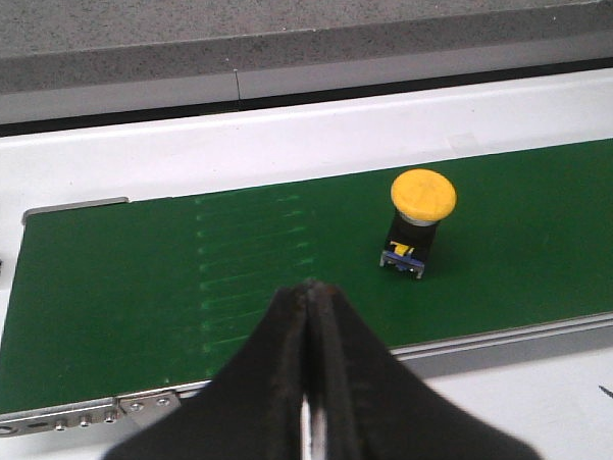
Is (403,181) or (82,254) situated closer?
(403,181)

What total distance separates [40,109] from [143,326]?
31.0 cm

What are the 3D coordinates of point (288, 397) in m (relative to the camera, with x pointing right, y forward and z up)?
(-0.002, 0.068, -0.022)

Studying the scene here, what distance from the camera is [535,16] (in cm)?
51.4

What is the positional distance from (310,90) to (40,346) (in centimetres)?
37.1

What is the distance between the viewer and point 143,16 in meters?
0.49

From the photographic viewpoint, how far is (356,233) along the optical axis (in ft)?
1.25

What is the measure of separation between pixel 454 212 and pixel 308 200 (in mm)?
114

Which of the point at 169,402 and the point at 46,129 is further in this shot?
the point at 46,129

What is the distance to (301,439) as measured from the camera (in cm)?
6.6

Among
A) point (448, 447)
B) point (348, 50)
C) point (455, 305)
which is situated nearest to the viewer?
point (448, 447)

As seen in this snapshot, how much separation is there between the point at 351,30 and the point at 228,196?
0.22 metres

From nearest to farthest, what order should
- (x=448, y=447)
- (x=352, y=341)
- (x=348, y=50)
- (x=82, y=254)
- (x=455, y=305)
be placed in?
(x=448, y=447) < (x=352, y=341) < (x=455, y=305) < (x=82, y=254) < (x=348, y=50)

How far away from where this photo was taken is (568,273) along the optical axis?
0.36 meters

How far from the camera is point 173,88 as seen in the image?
0.52 metres

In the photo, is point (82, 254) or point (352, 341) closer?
point (352, 341)

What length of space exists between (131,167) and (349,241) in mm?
253

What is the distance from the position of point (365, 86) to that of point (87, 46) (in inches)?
11.50

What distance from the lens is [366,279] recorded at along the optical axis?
0.36 m

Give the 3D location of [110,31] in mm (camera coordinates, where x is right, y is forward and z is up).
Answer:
(-188, 476, 191)

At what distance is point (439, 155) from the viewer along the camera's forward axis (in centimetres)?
52.0

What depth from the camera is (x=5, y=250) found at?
0.45 metres

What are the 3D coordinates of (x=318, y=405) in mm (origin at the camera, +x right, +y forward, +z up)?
(2, 99, -34)
